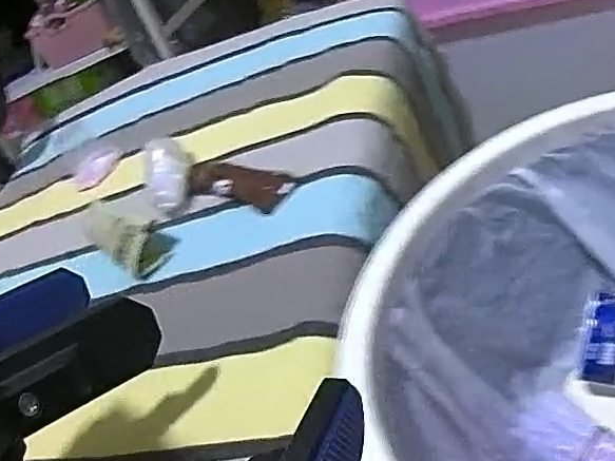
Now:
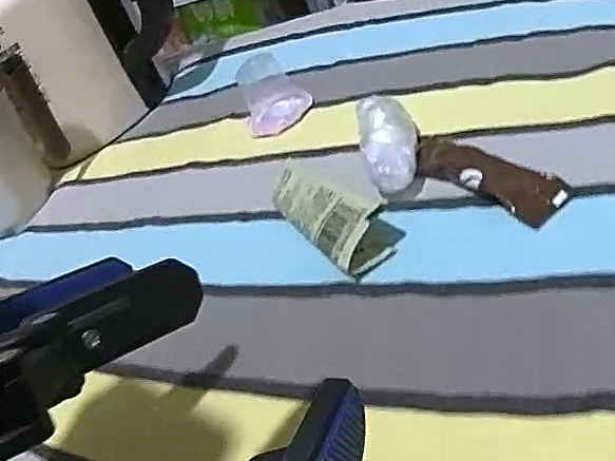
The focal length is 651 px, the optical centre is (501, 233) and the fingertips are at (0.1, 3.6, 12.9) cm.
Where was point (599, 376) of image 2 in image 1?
[303, 311]
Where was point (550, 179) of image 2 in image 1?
[278, 176]
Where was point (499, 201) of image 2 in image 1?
[242, 201]
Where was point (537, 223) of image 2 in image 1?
[269, 210]
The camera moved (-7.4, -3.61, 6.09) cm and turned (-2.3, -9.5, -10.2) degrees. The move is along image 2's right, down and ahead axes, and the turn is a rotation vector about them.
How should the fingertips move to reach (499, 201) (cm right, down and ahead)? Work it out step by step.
Match in image 1: (242, 201)
Lens distortion: too large to triangulate
Depth by eye ≈ 28.5 cm
Right of the camera = (x − centre x) × depth / focal length = (499 − 501) × 28.5 / 651 = -0.1 cm
Down from the camera = (y − centre y) × depth / focal length = (201 − 233) × 28.5 / 651 = -1.4 cm
Offset = (right, down, depth) − fingertips = (-0.1, -1.4, 28.5) − (0.1, 3.6, 12.9) = (-0.2, -5.0, 15.6) cm
Between the fingers? no
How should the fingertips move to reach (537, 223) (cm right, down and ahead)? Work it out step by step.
Match in image 1: (269, 210)
Lens distortion: too large to triangulate
Depth by eye ≈ 26.7 cm
Right of the camera = (x − centre x) × depth / focal length = (537 − 501) × 26.7 / 651 = 1.5 cm
Down from the camera = (y − centre y) × depth / focal length = (223 − 233) × 26.7 / 651 = -0.4 cm
Offset = (right, down, depth) − fingertips = (1.5, -0.4, 26.7) − (0.1, 3.6, 12.9) = (1.4, -4.0, 13.8) cm
Between the fingers? no
